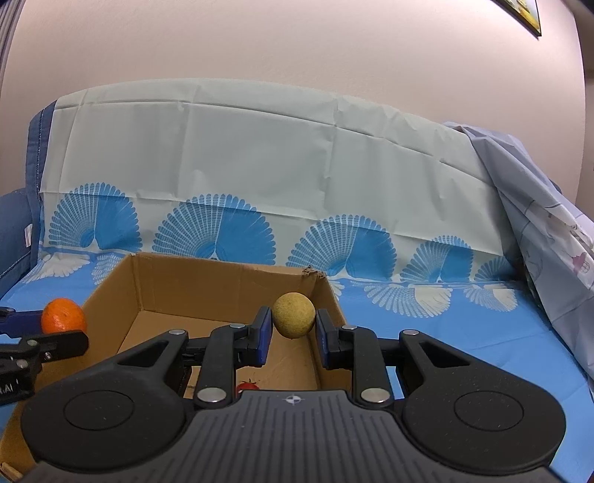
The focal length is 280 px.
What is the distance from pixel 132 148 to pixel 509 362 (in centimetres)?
91.1

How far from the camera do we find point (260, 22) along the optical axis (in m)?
0.582

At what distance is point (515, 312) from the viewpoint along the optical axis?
57.3cm

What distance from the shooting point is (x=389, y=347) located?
0.293ft

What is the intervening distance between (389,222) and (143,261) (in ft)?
1.754

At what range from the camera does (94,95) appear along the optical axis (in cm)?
46.4

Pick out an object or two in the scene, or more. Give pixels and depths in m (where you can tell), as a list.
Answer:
- backrest (260, 167): 0.571 m
- round yellow fruit (294, 315): 0.130 m
- pale blue sheet (550, 230)
- dark blue cushion (15, 230)
- blue cloth (464, 334): 0.481 m

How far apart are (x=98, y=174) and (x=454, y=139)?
91.8cm

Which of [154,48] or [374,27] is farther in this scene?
[374,27]

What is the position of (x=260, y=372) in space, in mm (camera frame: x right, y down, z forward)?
(-43, 157, 330)

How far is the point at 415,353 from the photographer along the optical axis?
76 millimetres

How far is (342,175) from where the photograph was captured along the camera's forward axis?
1.986 ft

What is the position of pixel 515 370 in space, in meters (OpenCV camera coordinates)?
(0.432, 0.237, 0.374)

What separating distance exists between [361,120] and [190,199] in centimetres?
42.5

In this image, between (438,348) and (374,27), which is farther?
(374,27)

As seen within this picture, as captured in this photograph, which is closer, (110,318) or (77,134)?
(110,318)

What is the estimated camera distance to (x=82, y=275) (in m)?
0.475

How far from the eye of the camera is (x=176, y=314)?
1.313ft
